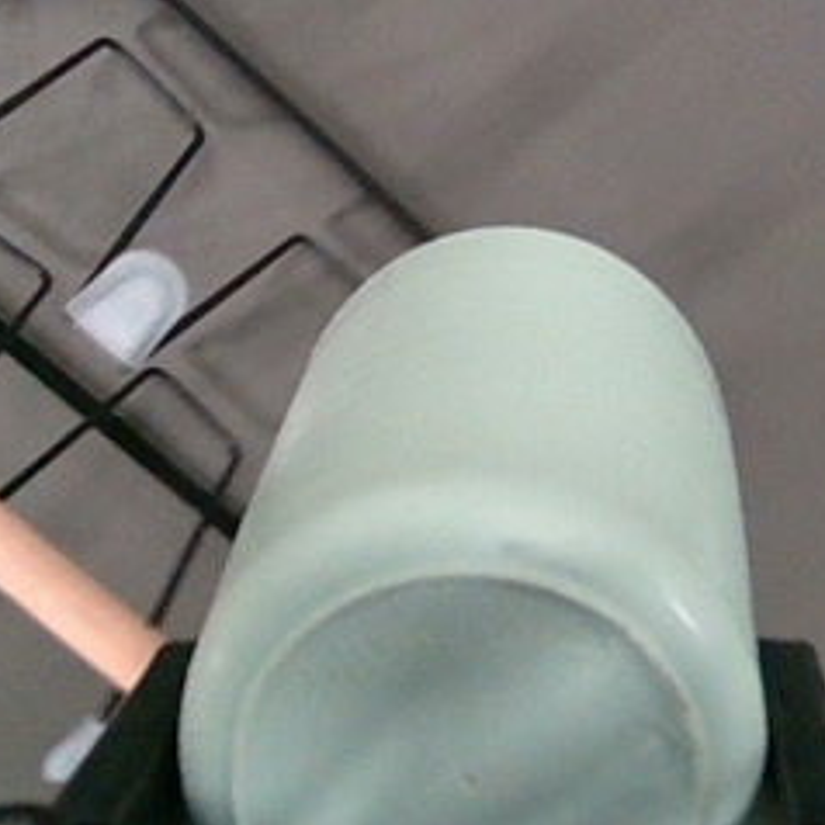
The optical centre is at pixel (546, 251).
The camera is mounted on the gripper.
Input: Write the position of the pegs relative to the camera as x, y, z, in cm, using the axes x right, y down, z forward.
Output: -9.1, 1.1, 29.4
